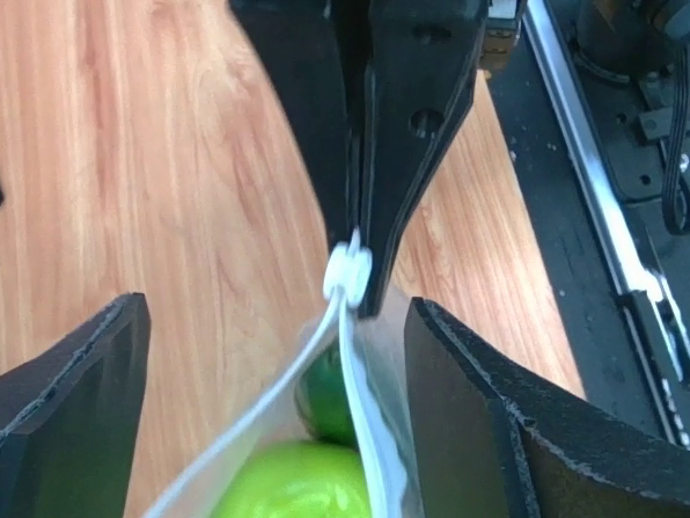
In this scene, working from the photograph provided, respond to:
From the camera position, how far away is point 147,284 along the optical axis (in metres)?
0.466

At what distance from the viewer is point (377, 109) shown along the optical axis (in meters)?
0.182

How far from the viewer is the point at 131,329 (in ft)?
0.429

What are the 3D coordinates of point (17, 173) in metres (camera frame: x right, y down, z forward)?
(-0.227, -0.059, 0.501)

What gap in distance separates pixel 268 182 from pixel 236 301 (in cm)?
7.9

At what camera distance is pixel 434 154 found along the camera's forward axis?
198mm

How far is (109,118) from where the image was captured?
50.4 cm

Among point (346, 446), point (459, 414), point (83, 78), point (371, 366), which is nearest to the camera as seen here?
point (459, 414)

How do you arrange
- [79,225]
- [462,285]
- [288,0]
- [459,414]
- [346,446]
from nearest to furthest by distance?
[459,414] → [288,0] → [346,446] → [462,285] → [79,225]

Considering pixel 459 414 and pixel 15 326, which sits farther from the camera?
pixel 15 326

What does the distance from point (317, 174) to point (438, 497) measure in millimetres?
103

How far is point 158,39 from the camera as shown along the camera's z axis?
1.698ft

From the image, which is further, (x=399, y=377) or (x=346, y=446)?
(x=346, y=446)

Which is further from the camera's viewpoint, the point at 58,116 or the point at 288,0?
the point at 58,116

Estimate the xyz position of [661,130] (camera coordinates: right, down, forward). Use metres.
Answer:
(0.181, -0.074, 0.445)

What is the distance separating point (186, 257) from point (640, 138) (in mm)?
281

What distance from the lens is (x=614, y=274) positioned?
0.441 meters

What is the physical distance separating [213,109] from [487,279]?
21.0 centimetres

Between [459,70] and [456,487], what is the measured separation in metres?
0.092

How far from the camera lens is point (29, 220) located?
0.489 metres

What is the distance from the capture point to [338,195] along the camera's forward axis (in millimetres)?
205

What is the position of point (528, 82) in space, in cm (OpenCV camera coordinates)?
(11.5, -11.1, 48.2)

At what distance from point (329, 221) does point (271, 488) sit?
12.8 cm
